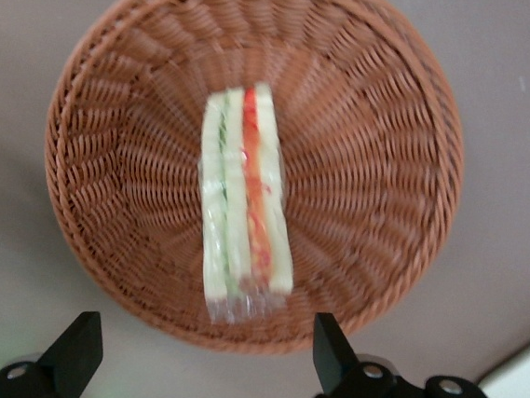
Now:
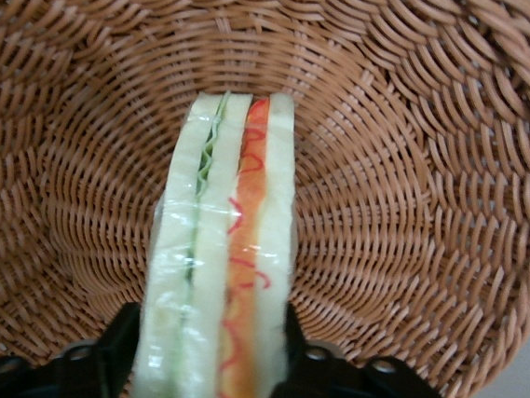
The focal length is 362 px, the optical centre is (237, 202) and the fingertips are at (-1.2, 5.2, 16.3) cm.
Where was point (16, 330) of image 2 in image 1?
[121, 271]
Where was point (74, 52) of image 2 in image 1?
[132, 84]
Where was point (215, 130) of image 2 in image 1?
[225, 114]
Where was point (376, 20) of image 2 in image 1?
[310, 26]
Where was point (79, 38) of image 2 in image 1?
[134, 76]
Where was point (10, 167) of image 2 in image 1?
[102, 165]
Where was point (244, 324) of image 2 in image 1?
[258, 214]
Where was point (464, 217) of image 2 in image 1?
[400, 140]
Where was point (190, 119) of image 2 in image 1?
[208, 111]
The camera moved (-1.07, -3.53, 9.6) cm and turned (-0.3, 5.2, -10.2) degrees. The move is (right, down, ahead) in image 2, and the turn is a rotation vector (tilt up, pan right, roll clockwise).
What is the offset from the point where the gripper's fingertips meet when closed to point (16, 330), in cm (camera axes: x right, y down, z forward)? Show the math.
Match in image 1: (121, 271)
Lens distortion: small
Corrected for the turn = (121, 271) rotated by (0.3, -5.2, 10.2) degrees = (73, 246)
Disparity in y = 246 − 330 = -84 px
Pixels from centre = 246 − 202 = 44 px
Depth = (focal length × move down − pixels from centre × move ahead) / disparity = (362 × (-3.53) − 44 × 9.6) / (-84) = (-1277.86 − 422.4) / (-84) = -1700.26 / (-84) = 20.2 cm
Right of the camera = (x − centre x) × depth / focal length = (16 − 237) × 20.2 / 362 = -12.3 cm
Down from the camera = (y − centre y) × depth / focal length = (330 − 202) × 20.2 / 362 = 7.1 cm
From the fingertips = (right, down, depth) − fingertips = (-12.3, 7.1, 20.2) − (-1.2, 5.2, 16.3) = (-11.1, 1.9, 3.9) cm
Would the fingertips close on that exact spot? no
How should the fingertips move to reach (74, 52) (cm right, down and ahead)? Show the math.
Match in image 1: (132, 84)
Lens distortion: small
Corrected for the turn = (132, 84) rotated by (0.3, -5.2, 10.2) degrees = (119, 58)
Disparity in x = 119 − 74 = 45 px
Pixels from centre = 119 − 237 = -118 px
Depth = (focal length × move right − pixels from centre × move ahead) / disparity = (362 × (-1.07) − (-118) × 9.6) / 45 = (-387.34 − (-1132.8)) / 45 = 745.46 / 45 = 16.6 cm
Right of the camera = (x − centre x) × depth / focal length = (74 − 237) × 16.6 / 362 = -7.5 cm
Down from the camera = (y − centre y) × depth / focal length = (52 − 202) × 16.6 / 362 = -6.9 cm
From the fingertips = (right, down, depth) − fingertips = (-7.5, -6.9, 16.6) − (-1.2, 5.2, 16.3) = (-6.3, -12.1, 0.3) cm
Would the fingertips close on that exact spot? no
